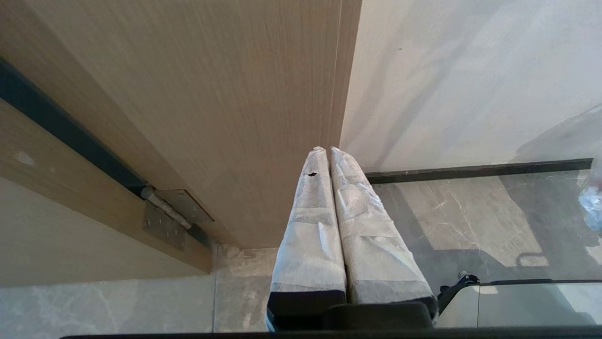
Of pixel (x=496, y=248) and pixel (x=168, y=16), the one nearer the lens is pixel (x=168, y=16).
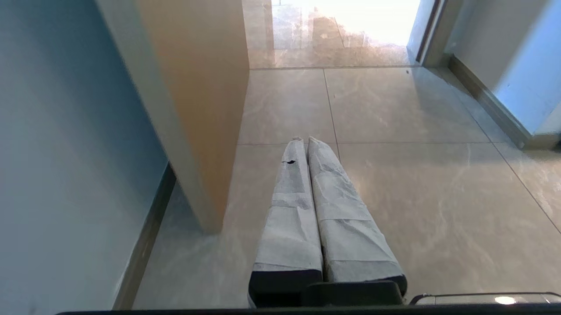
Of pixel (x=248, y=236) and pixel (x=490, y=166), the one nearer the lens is pixel (x=248, y=236).
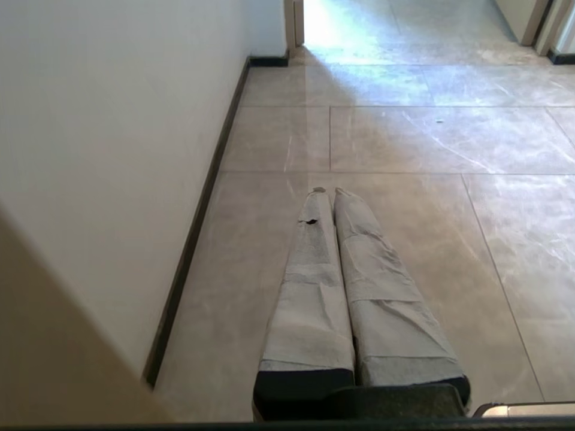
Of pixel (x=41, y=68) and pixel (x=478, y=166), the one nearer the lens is pixel (x=41, y=68).
